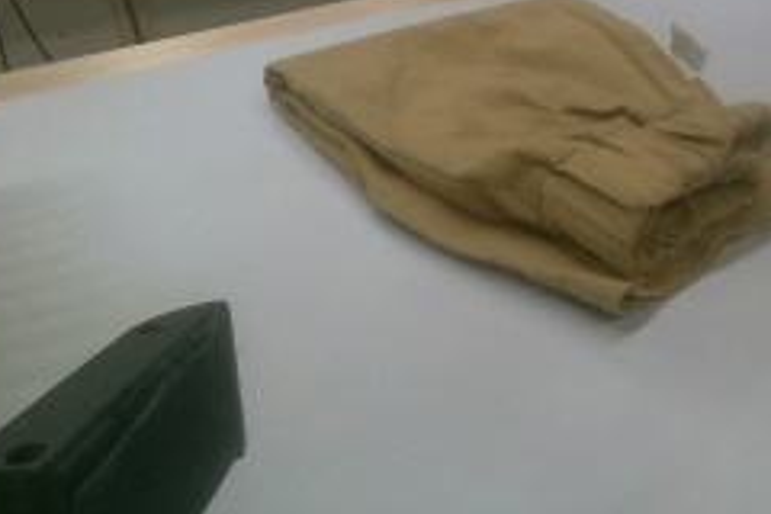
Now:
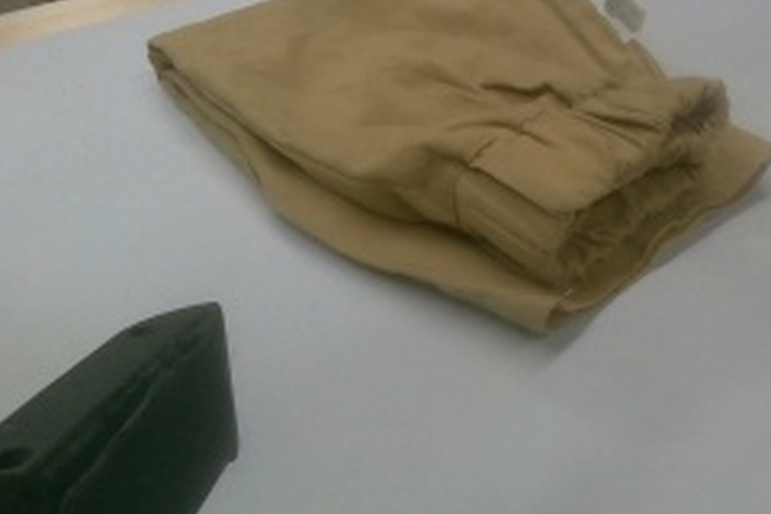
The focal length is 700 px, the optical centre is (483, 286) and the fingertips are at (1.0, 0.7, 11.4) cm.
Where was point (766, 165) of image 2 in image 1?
out of view
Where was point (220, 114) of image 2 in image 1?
[330, 126]
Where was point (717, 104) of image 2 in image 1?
out of view
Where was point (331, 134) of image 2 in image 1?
[430, 143]
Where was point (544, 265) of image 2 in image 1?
[619, 255]
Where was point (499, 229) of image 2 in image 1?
[580, 224]
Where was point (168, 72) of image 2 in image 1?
[281, 93]
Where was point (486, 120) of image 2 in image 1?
[568, 135]
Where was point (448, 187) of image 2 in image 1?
[535, 188]
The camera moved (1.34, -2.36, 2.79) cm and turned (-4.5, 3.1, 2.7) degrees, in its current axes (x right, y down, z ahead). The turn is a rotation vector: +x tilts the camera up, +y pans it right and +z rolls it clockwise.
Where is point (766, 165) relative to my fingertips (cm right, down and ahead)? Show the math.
Match in image 1: out of view, so can't triangulate
Depth by eye ≈ 24.7 cm
Right of the camera = (x - centre x) * depth / focal length = (766 - 483) * 24.7 / 700 = 10.0 cm
Down from the camera = (y - centre y) * depth / focal length = (165 - 286) * 24.7 / 700 = -4.3 cm
Offset = (right, down, depth) - fingertips = (10.0, -4.3, 24.7) - (1.0, 0.7, 11.4) = (9.0, -5.0, 13.3) cm
Between the fingers? no
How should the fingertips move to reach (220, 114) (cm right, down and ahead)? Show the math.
Match in image 1: (330, 126)
Lens distortion: small
Without the rotation = (330, 126) rotated by (4.5, -3.1, -2.7) degrees = (277, 73)
Parallax in x = 277 - 220 = 57 px
Pixels from centre = 277 - 483 = -206 px
Depth = (focal length * move right - pixels from centre * move ahead) / parallax = (700 * 1.34 - (-206) * 2.79) / 57 = (938 - (-574.74)) / 57 = 1512.74 / 57 = 26.5 cm
Right of the camera = (x - centre x) * depth / focal length = (220 - 483) * 26.5 / 700 = -10.0 cm
Down from the camera = (y - centre y) * depth / focal length = (114 - 286) * 26.5 / 700 = -6.5 cm
Offset = (right, down, depth) - fingertips = (-10.0, -6.5, 26.5) - (1.0, 0.7, 11.4) = (-11.0, -7.2, 15.1) cm
Between the fingers? no
